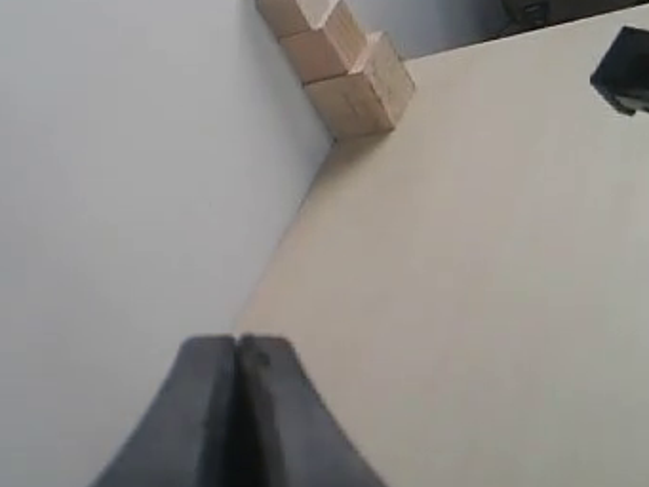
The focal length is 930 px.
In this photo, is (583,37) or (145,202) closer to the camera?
(145,202)

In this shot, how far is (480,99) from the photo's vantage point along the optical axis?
3.215 feet

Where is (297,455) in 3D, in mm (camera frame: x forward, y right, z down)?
(89, -3, 19)

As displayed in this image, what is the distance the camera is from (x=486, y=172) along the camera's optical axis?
0.883 m

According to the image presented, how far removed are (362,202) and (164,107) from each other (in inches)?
9.34

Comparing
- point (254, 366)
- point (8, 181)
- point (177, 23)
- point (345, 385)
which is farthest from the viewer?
point (177, 23)

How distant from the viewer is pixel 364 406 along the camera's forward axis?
0.738 metres

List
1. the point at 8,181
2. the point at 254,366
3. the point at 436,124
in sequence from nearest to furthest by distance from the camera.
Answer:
the point at 254,366 → the point at 8,181 → the point at 436,124

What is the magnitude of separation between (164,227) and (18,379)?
19.1 cm

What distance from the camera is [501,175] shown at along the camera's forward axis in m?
0.867

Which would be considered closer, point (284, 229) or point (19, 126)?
point (19, 126)

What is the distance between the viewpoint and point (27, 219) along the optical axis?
0.682 m

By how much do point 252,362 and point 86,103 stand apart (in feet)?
2.174

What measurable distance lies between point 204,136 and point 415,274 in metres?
0.228

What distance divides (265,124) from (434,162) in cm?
17.2

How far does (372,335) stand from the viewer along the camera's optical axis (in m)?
0.792

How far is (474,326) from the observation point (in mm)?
744

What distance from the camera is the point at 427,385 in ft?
2.367

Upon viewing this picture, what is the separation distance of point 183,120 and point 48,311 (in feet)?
0.734

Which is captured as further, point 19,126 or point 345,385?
point 345,385

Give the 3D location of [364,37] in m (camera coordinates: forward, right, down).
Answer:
(0.997, 0.043, -0.221)

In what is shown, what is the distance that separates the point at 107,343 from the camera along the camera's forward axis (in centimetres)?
74.8

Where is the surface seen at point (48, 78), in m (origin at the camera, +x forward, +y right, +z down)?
(0.701, -0.213, -0.126)
